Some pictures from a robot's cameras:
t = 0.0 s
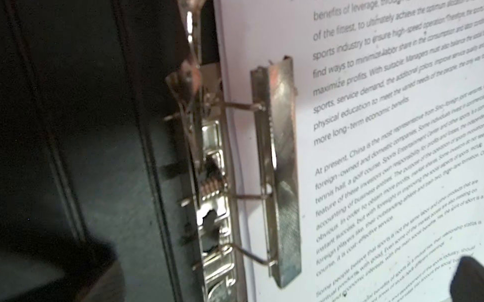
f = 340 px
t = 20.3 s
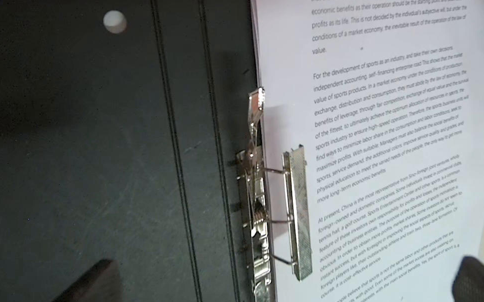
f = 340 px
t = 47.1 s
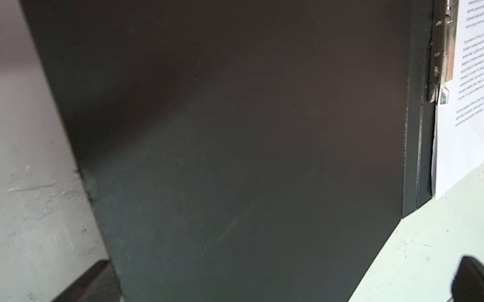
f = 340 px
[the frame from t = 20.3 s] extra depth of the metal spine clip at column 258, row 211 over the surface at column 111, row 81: 0.043 meters
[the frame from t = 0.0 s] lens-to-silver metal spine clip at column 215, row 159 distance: 0.104 meters
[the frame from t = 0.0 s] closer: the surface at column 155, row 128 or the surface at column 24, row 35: The surface at column 24, row 35
